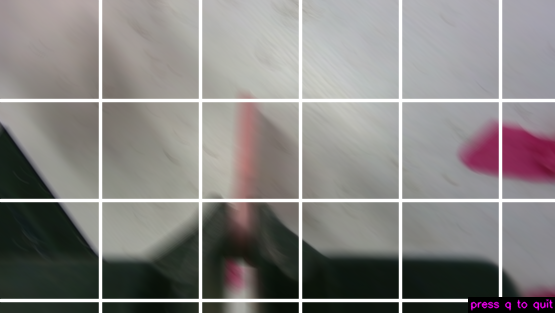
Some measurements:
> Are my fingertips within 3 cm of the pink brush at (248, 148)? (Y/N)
N
